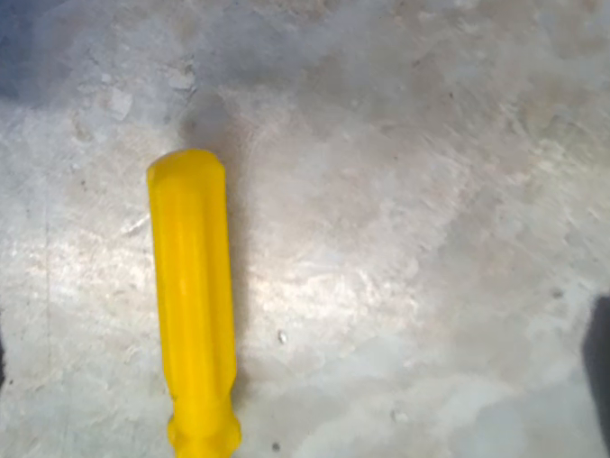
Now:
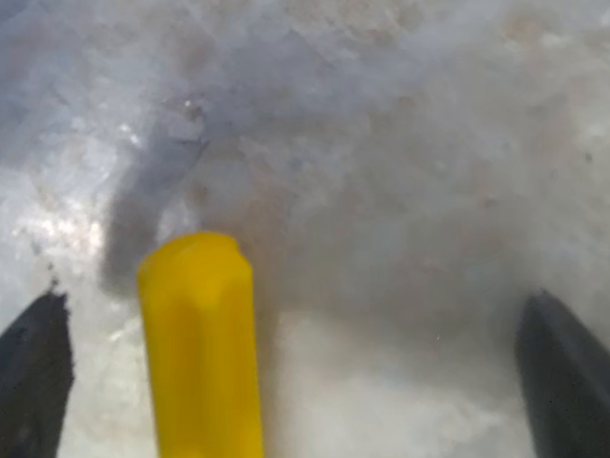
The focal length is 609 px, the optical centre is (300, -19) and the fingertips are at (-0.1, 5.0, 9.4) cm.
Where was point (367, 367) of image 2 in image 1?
[307, 250]
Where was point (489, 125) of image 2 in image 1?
[385, 74]
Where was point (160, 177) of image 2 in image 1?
[163, 115]
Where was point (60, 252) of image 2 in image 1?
[90, 172]
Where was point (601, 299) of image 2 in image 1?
[464, 195]
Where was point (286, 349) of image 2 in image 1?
[250, 238]
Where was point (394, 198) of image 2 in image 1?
[323, 127]
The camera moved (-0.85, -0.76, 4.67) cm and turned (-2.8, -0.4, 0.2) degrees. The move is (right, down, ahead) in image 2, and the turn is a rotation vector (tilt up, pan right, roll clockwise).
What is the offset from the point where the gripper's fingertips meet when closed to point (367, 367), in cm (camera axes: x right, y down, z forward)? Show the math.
Match in image 1: (307, 250)
Lens distortion: small
With the camera's turn undone = (307, 250) rotated by (2.8, 0.4, -0.2) degrees = (312, 215)
Disparity in y = 215 - 367 = -152 px
Pixels from centre = 215 - (-19) = 234 px
Depth = (focal length * move down - pixels from centre * move ahead) / disparity = (609 * (-0.76) - 234 * 4.67) / (-152) = (-462.84 - 1092.78) / (-152) = -1555.62 / (-152) = 10.2 cm
Right of the camera: about 1.1 cm
Down from the camera: about 6.1 cm
Offset = (right, down, depth) - fingertips = (1.1, 6.1, 10.2) - (-0.1, 5.0, 9.4) = (1.2, 1.1, 0.8) cm
Would the fingertips close on that exact spot? maybe
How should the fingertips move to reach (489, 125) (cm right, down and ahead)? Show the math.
Match in image 1: (385, 74)
Lens distortion: small
With the camera's turn undone = (385, 74) rotated by (2.8, 0.4, -0.2) degrees = (389, 44)
Disparity in x = 389 - 489 = -100 px
Pixels from centre = 389 - 300 = 89 px
Depth = (focal length * move right - pixels from centre * move ahead) / disparity = (609 * (-0.85) - 89 * 4.67) / (-100) = (-517.65 - 415.63) / (-100) = -933.28 / (-100) = 9.3 cm
Right of the camera = (x - centre x) * depth / focal length = (489 - 300) * 9.3 / 609 = 2.9 cm
Down from the camera = (y - centre y) * depth / focal length = (125 - (-19)) * 9.3 / 609 = 2.2 cm
Offset = (right, down, depth) - fingertips = (2.9, 2.2, 9.3) - (-0.1, 5.0, 9.4) = (3.0, -2.8, -0.1) cm
Would the fingertips close on that exact spot? no
